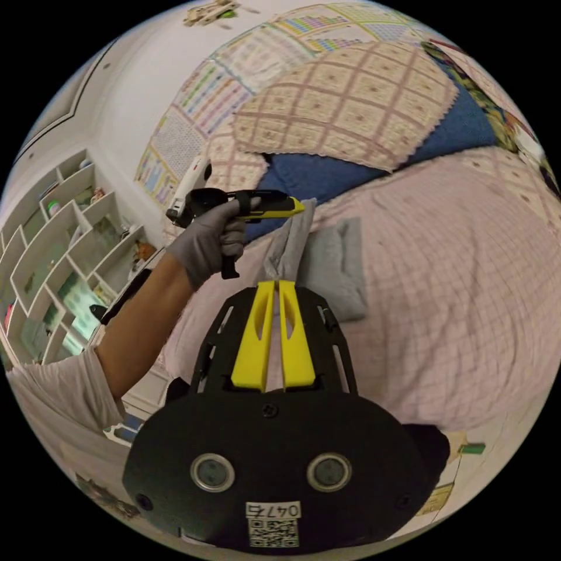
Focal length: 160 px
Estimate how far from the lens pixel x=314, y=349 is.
Approximately 0.071 m.
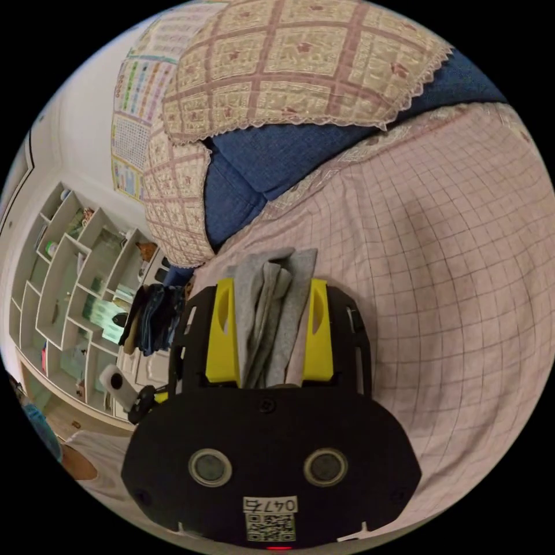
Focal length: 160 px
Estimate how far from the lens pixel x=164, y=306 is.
Approximately 0.870 m.
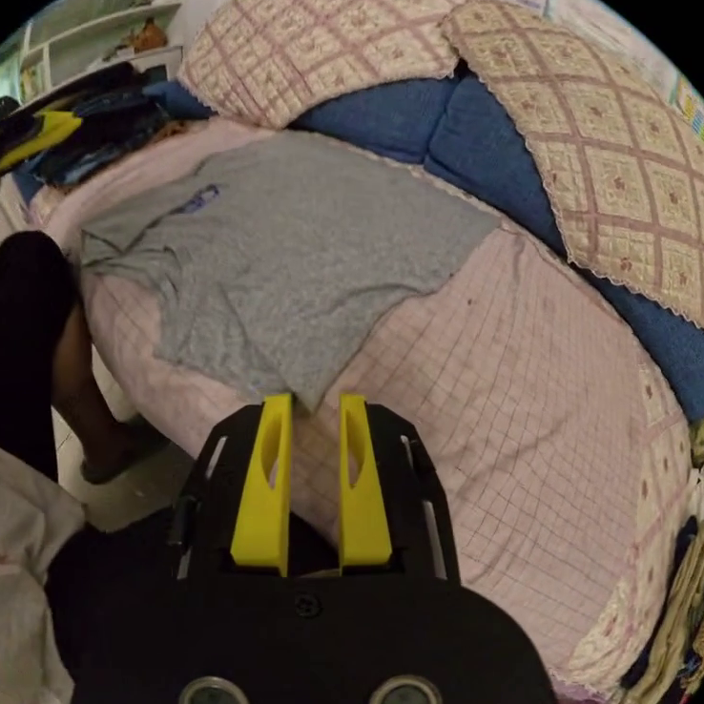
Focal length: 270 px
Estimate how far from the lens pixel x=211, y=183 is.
Approximately 0.402 m.
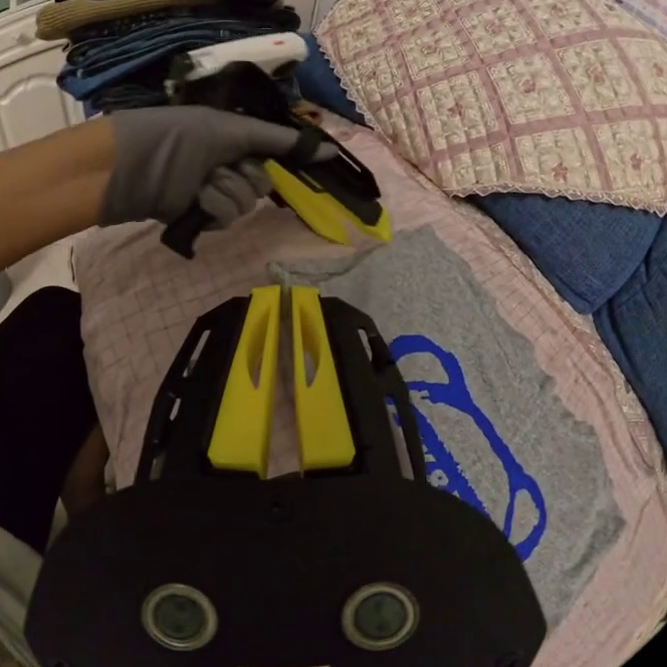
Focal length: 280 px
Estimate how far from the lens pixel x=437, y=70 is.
Approximately 0.409 m.
